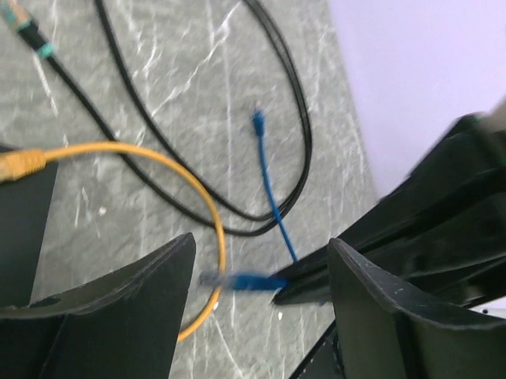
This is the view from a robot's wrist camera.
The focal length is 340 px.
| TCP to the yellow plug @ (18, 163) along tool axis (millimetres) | 52 |
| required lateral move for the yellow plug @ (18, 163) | left |
